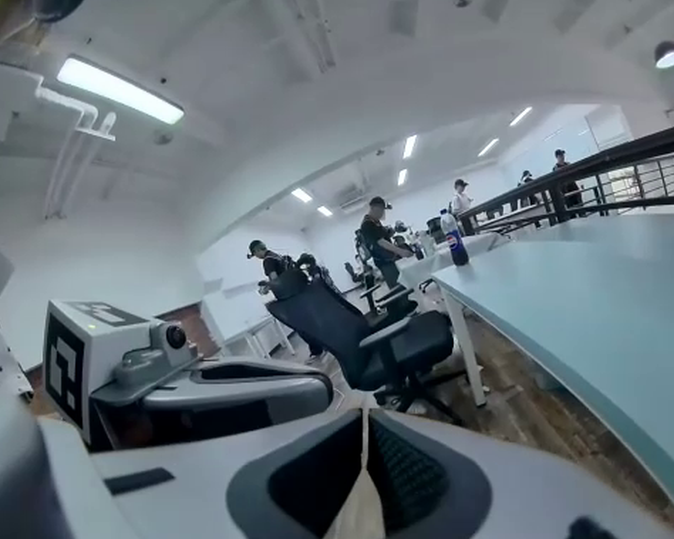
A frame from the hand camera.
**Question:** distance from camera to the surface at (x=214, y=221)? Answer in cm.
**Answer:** 289.1 centimetres.

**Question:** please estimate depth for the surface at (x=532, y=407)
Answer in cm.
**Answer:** 63.0 centimetres.

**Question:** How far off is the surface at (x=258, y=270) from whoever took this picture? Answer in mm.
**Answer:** 4388 millimetres.

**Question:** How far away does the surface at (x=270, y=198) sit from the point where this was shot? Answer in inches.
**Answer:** 107.4 inches.

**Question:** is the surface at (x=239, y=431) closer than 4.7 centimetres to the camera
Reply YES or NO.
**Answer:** NO.

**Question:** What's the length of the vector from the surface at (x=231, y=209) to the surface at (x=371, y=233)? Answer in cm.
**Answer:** 189.9 centimetres.

